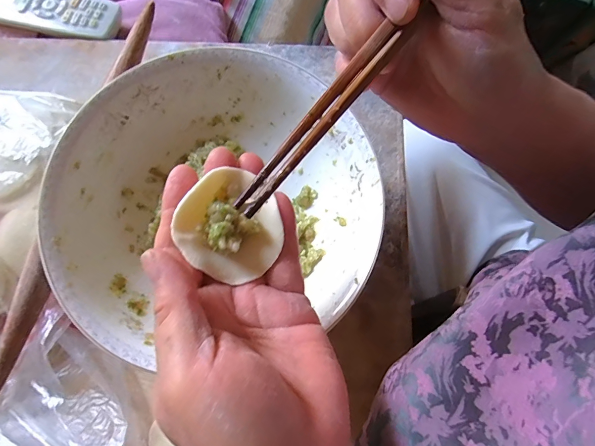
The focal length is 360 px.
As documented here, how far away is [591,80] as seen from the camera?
1020mm

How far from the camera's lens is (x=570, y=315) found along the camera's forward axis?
17.5 cm

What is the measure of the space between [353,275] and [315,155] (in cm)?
10.8

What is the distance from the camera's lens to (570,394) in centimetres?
16.3

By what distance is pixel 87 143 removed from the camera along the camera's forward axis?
0.257m

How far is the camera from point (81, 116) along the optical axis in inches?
9.87

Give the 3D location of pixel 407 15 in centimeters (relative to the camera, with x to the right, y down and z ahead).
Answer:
(4.6, -8.8, 15.1)

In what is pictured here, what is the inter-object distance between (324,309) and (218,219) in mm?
96

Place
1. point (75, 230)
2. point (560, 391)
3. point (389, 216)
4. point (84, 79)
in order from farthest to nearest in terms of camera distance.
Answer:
point (84, 79) > point (389, 216) > point (75, 230) > point (560, 391)

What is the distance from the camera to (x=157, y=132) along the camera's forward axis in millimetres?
288

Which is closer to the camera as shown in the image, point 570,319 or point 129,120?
point 570,319

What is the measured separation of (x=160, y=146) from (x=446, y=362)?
0.255m

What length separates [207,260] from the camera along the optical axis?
0.173 m

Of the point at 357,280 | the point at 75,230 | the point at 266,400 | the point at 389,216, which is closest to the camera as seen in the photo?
the point at 266,400

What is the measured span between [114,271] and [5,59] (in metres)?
0.255

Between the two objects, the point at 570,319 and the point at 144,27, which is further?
the point at 144,27

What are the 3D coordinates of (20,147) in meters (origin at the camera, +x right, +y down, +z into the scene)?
(-0.218, -0.060, 0.283)

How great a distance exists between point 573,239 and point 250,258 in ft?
0.541

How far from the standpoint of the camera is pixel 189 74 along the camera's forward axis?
0.272 meters

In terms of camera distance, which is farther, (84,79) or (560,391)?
(84,79)

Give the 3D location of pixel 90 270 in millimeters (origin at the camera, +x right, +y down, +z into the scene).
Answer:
(-140, 32, 243)

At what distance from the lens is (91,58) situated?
1.125 ft

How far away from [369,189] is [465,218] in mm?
233
